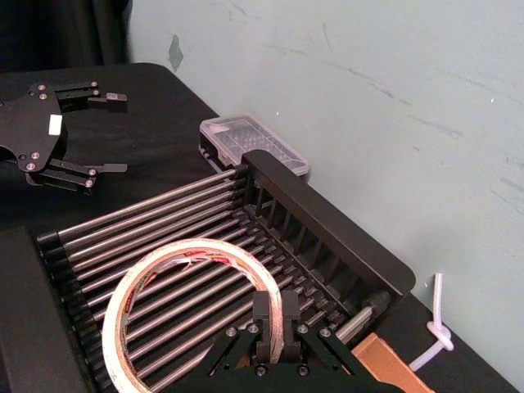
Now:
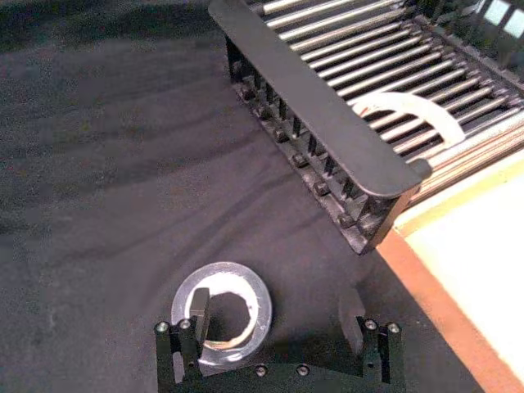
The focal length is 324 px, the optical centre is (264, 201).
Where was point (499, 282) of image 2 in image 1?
out of view
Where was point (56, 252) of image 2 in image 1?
out of view
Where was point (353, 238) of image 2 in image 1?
out of view
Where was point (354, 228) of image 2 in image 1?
out of view
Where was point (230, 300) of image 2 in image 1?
out of view
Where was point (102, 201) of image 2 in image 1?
out of view
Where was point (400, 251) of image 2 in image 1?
out of view
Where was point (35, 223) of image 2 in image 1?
out of view
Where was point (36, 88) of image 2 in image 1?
out of view
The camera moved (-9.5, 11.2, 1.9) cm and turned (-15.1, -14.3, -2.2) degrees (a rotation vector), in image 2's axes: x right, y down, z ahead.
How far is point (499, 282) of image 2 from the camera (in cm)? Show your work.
Match in image 1: out of view, so can't triangulate
Depth: about 21.4 cm
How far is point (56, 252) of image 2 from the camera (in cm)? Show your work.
Match in image 1: out of view, so can't triangulate
Depth: about 23.9 cm
